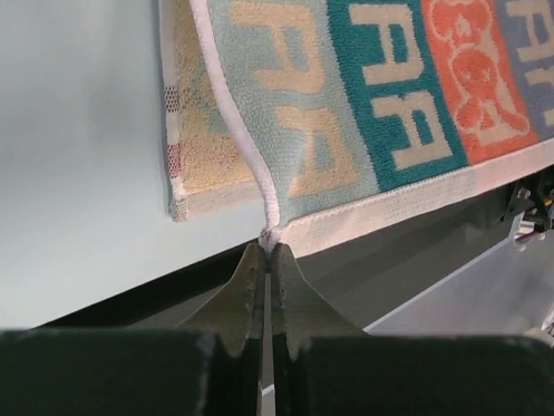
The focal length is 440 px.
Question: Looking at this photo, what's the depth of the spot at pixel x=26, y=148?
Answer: About 160 millimetres

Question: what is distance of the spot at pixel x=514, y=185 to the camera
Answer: About 424 millimetres

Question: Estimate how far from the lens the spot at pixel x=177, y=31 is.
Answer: About 169 millimetres

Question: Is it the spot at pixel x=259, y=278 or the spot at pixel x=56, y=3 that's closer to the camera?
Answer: The spot at pixel x=259, y=278

